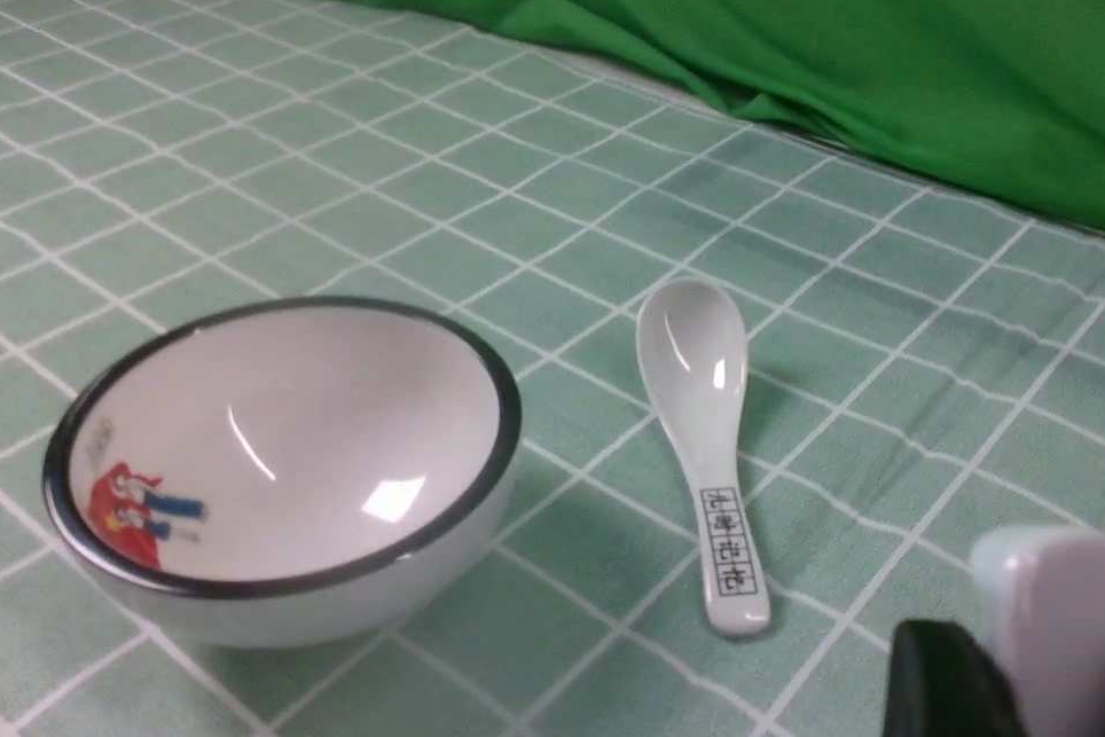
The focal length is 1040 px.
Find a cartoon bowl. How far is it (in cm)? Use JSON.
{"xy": [277, 441], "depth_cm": 29.7}
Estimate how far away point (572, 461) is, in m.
0.332
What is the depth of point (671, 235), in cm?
43.8
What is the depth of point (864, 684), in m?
0.271
